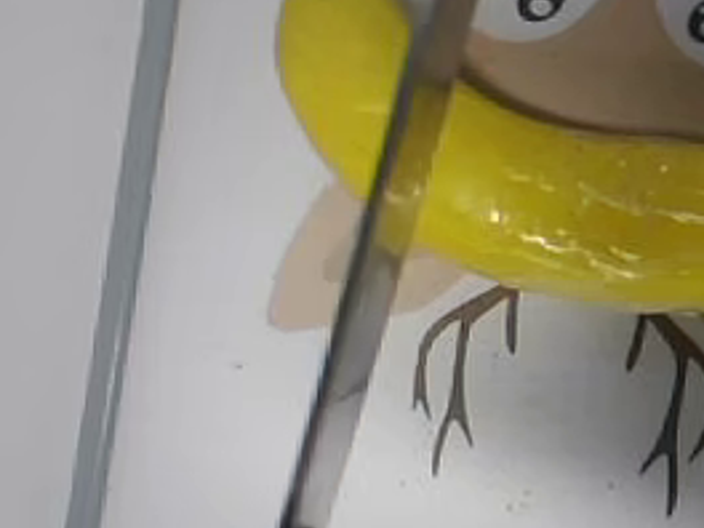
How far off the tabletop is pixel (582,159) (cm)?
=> 3.8
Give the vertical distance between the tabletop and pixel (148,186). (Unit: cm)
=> 0.0
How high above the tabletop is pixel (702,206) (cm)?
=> 4.1
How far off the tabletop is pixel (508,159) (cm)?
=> 3.9
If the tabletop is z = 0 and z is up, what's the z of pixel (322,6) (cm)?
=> 3.3
